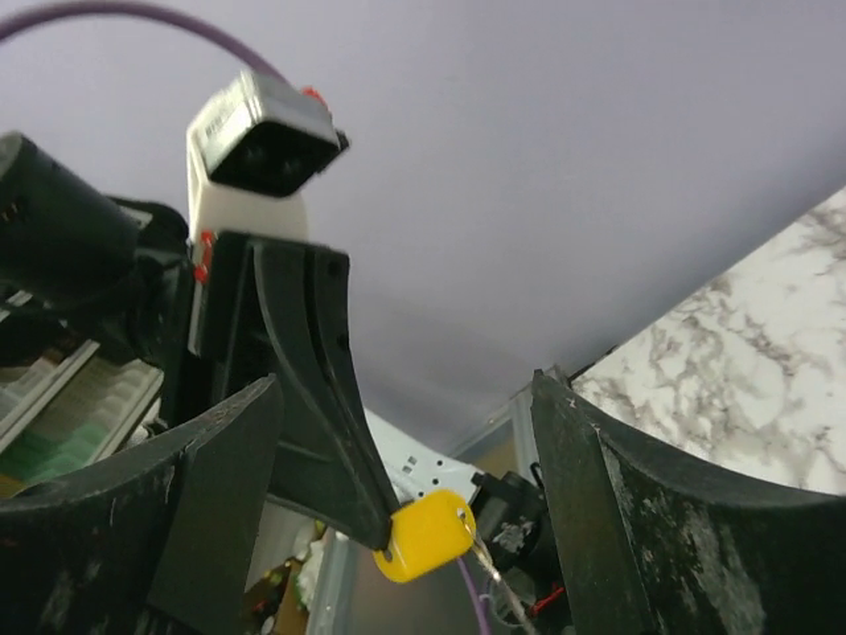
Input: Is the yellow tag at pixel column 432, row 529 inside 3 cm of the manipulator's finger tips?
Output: no
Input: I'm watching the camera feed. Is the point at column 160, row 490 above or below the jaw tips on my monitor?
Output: below
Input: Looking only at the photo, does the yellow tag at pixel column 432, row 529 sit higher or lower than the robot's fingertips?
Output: lower
